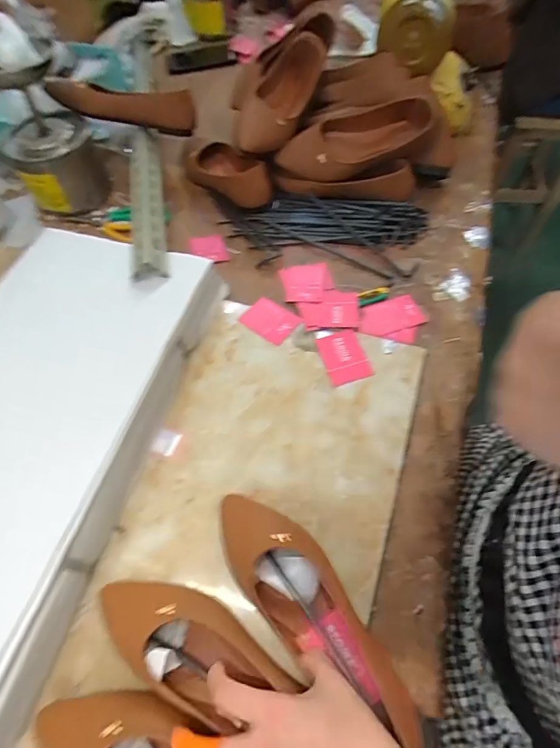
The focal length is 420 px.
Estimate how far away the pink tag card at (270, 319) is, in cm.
59.1
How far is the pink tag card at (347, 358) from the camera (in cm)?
55.5
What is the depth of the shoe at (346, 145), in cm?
69.3
